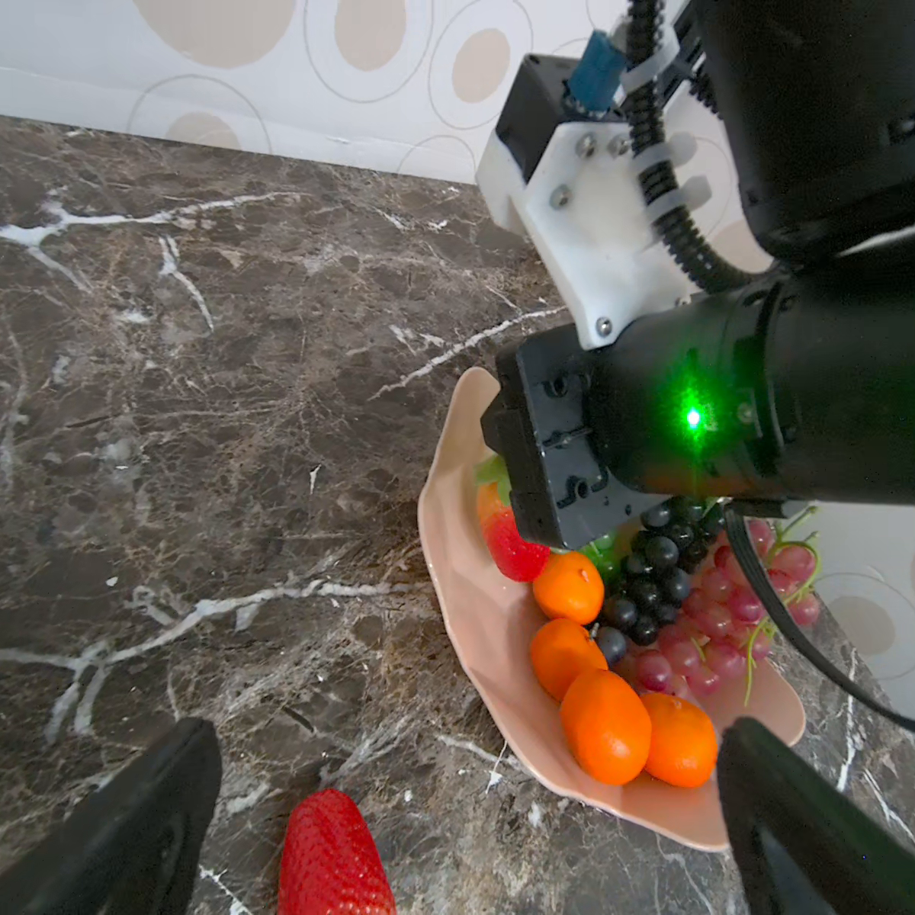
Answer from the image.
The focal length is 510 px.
Prompt: How big a vertical shift, in the gripper frame, aims the gripper at the red strawberry @ (333,878)?
A) down 12.3 centimeters
B) up 12.3 centimeters
Response: A

Prompt: In this picture, the fruit bowl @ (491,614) is left of the gripper or right?
A) left
B) right
Response: B

Prompt: Would lining up on the red strawberry @ (333,878) mean heading right?
A) Yes
B) No
Response: B

